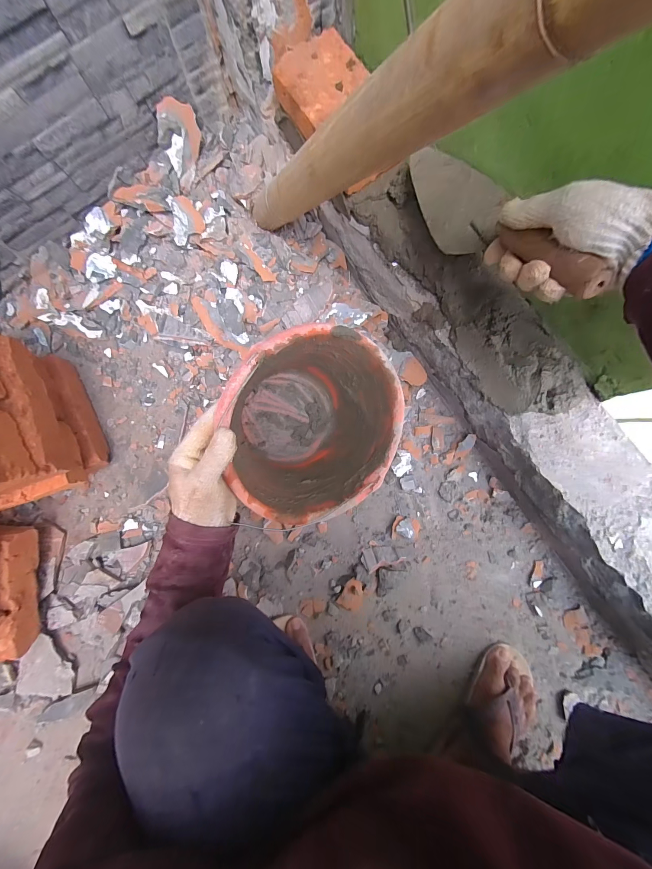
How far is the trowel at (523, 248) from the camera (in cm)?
35.5
